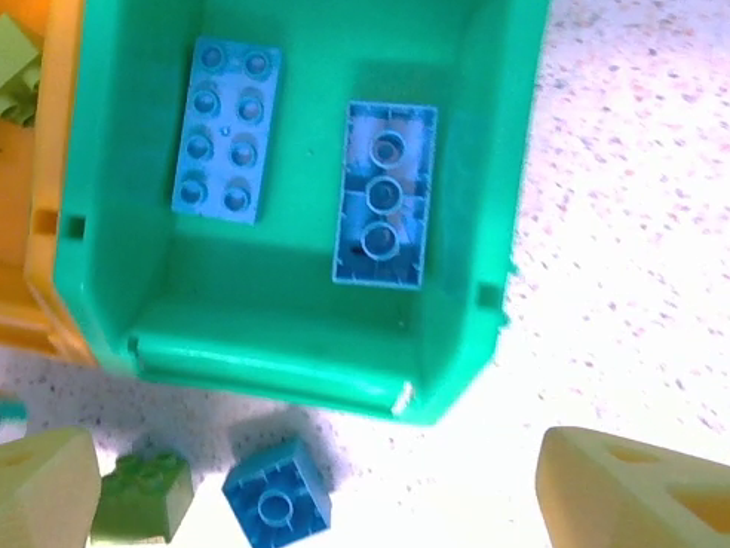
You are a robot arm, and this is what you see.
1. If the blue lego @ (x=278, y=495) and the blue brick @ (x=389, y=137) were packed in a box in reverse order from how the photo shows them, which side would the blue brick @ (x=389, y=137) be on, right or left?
Left.
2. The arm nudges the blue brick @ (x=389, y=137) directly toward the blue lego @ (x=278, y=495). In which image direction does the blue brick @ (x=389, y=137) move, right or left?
Left.
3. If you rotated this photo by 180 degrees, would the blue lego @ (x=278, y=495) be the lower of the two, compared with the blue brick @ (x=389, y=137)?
No.
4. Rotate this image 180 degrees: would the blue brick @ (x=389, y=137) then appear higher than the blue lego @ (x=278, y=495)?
No.
